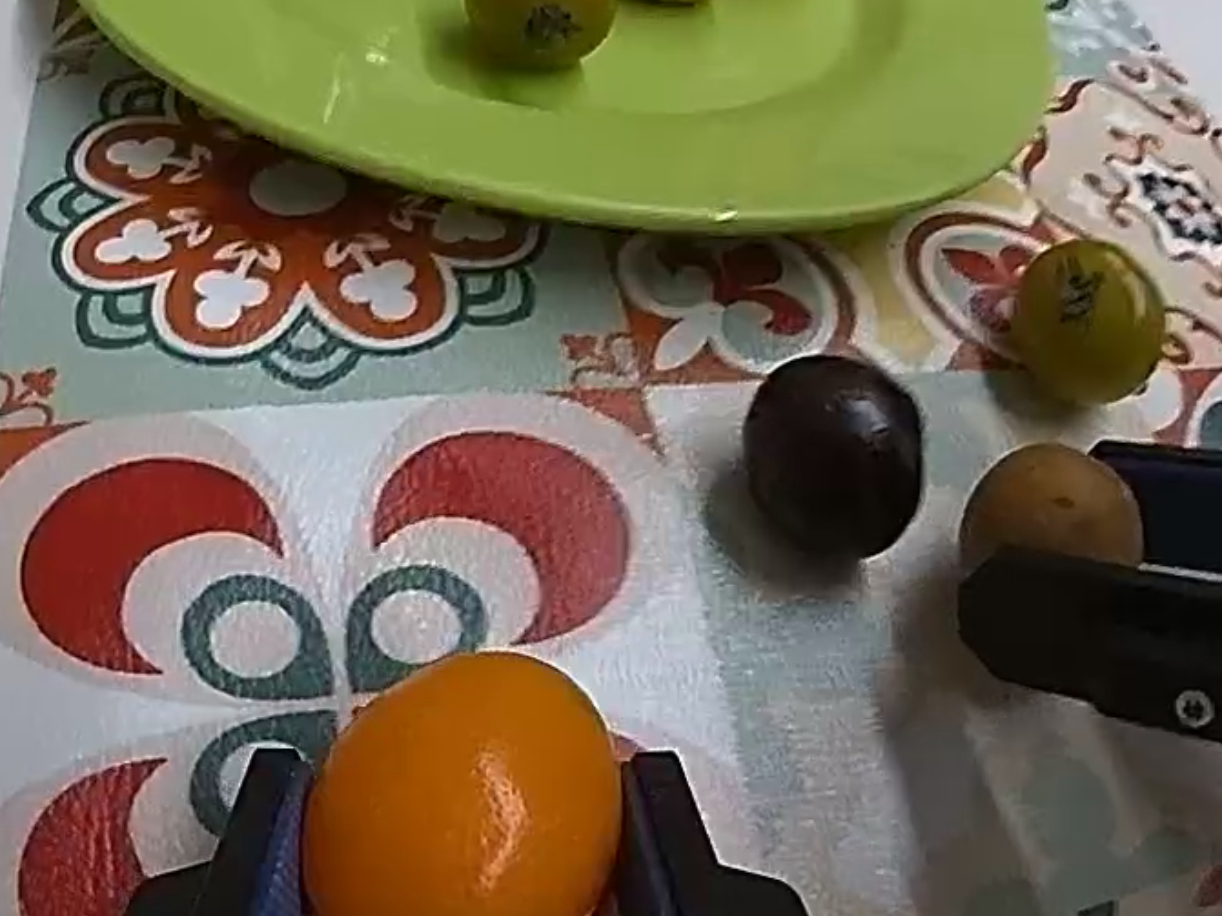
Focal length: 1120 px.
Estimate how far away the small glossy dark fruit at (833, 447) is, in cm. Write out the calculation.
Real size ≈ 2.8 cm
Endpoints: (833, 356), (833, 556)
Size in the image = 556 − 356 = 200 px
Depth = focal length × real size ÷ size in the image = 1120 × 2.8 ÷ 200 = 15.7 cm
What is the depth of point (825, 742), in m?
0.142
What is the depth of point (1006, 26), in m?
0.210
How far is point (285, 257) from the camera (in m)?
0.175
